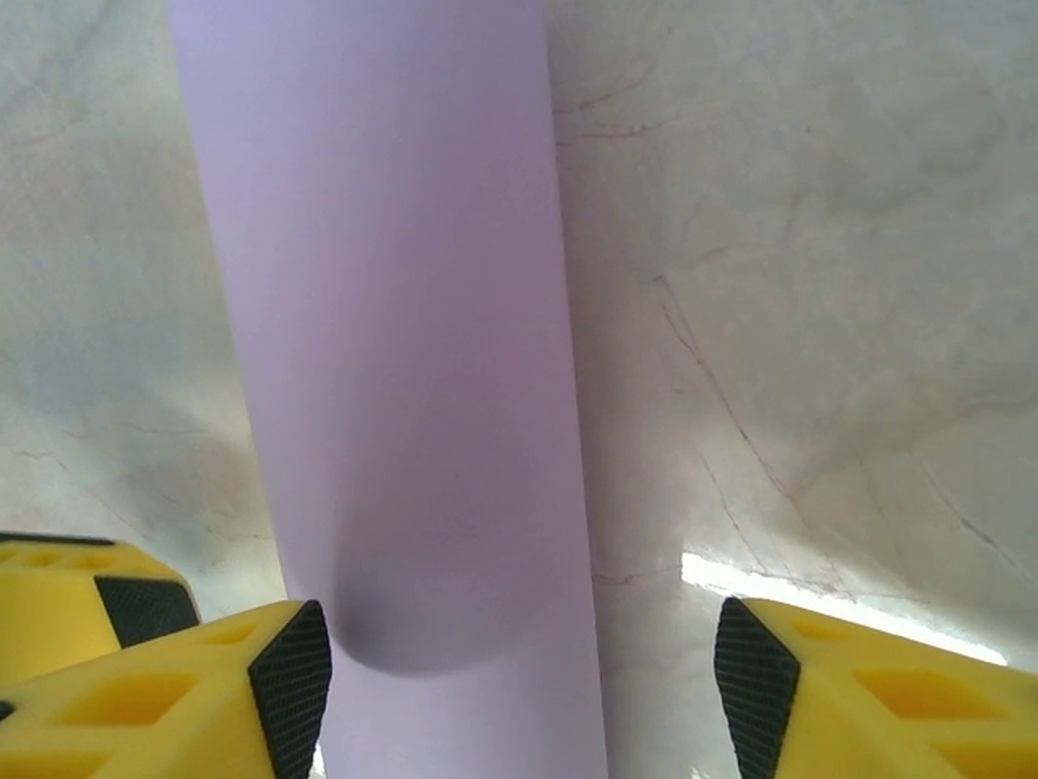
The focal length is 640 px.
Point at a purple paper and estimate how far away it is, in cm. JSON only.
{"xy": [373, 133], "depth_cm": 8.7}
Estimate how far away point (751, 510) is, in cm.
10.8
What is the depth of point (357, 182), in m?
0.09
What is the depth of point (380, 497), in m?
0.10
